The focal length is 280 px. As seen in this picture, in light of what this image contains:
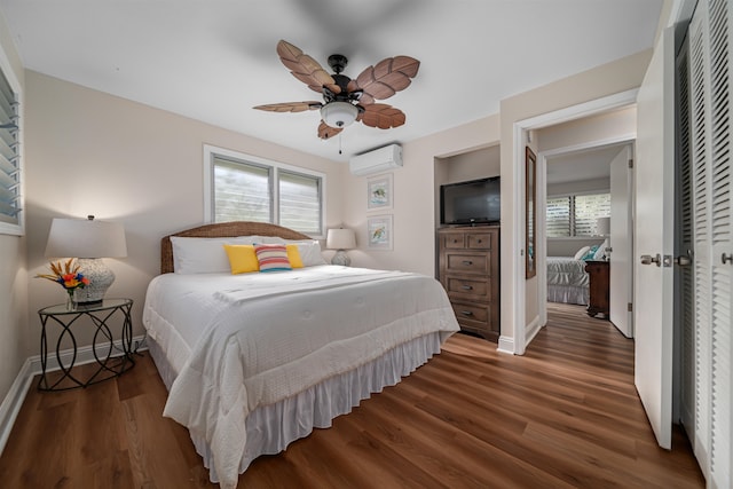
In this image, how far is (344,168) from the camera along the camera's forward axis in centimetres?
464

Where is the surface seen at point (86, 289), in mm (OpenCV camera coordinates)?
(-2132, 340, 2150)

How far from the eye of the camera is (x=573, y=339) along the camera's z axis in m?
2.96

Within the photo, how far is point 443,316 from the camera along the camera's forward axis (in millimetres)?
2436

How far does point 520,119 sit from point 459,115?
668 mm

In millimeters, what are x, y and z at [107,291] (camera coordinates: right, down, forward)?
(-2290, 415, 2494)

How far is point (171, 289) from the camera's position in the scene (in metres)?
2.01

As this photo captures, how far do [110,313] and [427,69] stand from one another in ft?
10.8

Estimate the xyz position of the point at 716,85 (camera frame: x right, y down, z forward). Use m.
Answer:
(1.30, -0.59, 1.05)

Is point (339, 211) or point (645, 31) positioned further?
point (339, 211)

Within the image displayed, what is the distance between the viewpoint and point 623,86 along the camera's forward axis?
2.09 meters

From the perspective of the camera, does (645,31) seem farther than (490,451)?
Yes

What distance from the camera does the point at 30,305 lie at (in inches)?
86.7

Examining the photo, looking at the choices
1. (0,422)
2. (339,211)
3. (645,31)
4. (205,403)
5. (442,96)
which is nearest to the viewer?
(205,403)

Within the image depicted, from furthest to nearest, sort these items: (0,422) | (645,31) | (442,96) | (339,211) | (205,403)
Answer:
(339,211) → (442,96) → (645,31) → (0,422) → (205,403)

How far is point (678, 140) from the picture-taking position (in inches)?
58.7

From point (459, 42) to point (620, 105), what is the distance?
52.4 inches

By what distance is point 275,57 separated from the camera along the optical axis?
205cm

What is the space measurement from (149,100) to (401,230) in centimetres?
304

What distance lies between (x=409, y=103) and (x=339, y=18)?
4.04 ft

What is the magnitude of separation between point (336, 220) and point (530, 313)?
2.97 metres

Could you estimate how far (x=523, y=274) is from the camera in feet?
8.65
